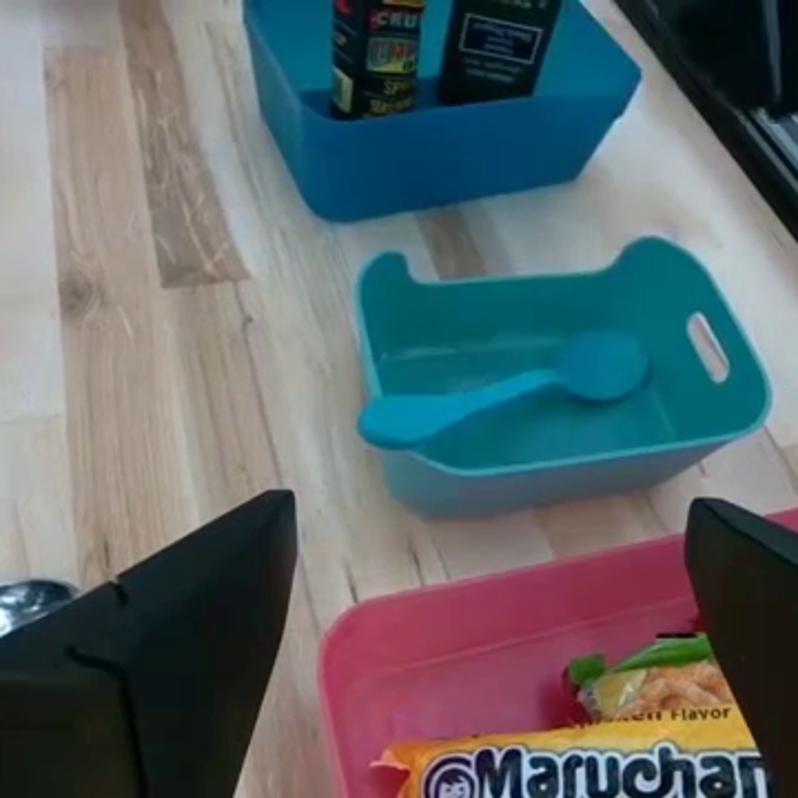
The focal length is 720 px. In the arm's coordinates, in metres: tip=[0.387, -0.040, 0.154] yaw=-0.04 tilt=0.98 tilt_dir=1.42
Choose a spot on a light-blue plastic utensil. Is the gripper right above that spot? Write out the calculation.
Light-blue plastic utensil: at (597, 369)
Spot straight below the gripper: (379, 734)
Offset right in the image ≈ 0.094 m
Offset up in the image ≈ 0.157 m
Image right, in the arm's axes = (cos(yaw), sin(yaw)) = (cos(-0.04), sin(-0.04)) = (0.999, -0.040)
Image up, in the arm's axes = (-sin(yaw), cos(yaw)) = (0.040, 0.999)
Move = offset right * image right + offset up * image up = 0.094 * (0.999, -0.040) + 0.157 * (0.040, 0.999) = (0.100, 0.153) m
New position = tip + move = (0.387, -0.040) + (0.100, 0.153) = (0.487, 0.113) m
Length of the move = sqrt(0.100^2 + 0.153^2) = 0.183 m
Lined up (within 0.02 m)? 0.183 >= 0.02, so no
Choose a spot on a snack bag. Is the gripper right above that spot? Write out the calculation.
Snack bag: at (677, 754)
Spot straight below the gripper: (379, 734)
Offset right in the image ≈ 0.071 m
Offset up in the image ≈ -0.015 m
Image right, in the arm's axes = (cos(yaw), sin(yaw)) = (cos(-0.04), sin(-0.04)) = (0.999, -0.040)
Image up, in the arm's axes = (-sin(yaw), cos(yaw)) = (0.040, 0.999)
Move = offset right * image right + offset up * image up = 0.071 * (0.999, -0.040) + (-0.015) * (0.040, 0.999) = (0.070, -0.018) m
New position = tip + move = (0.387, -0.040) + (0.070, -0.018) = (0.457, -0.058) m
Length of the move = sqrt(0.070^2 + (-0.018)^2) = 0.072 m
Lined up (within 0.02 m)? 0.072 >= 0.02, so no
